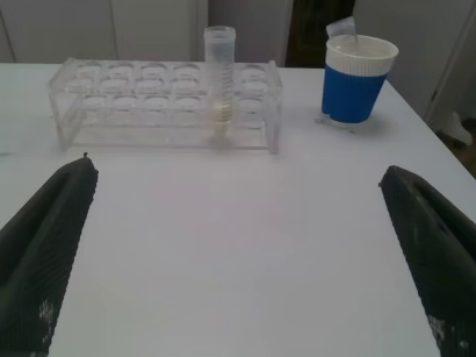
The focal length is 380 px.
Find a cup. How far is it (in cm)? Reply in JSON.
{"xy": [361, 55], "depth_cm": 43.2}
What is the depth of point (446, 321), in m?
0.087
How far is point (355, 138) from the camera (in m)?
0.442
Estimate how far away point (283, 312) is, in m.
0.264
